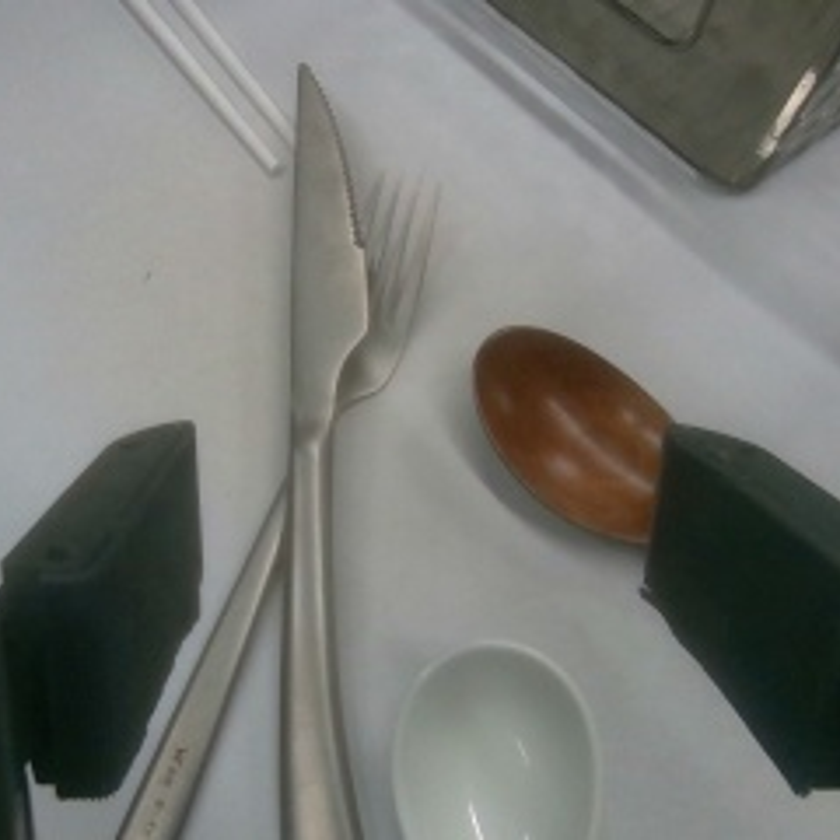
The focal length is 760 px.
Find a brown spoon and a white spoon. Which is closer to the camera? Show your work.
Brown spoon: at (568, 428), depth ~ 18.3 cm
White spoon: at (491, 743), depth ~ 15.9 cm
Compare the depths: 15.9 < 18.3
Answer: white spoon
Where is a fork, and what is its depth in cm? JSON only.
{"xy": [386, 295], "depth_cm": 21.5}
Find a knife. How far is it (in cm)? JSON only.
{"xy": [316, 351], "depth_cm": 19.7}
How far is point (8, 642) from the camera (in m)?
0.066
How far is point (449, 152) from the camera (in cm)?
24.4
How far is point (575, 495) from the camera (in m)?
0.180
